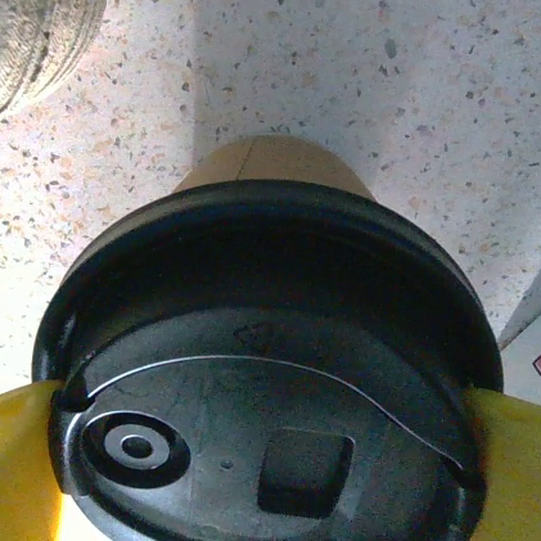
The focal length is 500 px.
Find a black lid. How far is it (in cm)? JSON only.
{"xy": [267, 347], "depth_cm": 6.9}
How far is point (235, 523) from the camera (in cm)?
8.9
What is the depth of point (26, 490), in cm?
7.3
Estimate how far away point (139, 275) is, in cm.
8.0
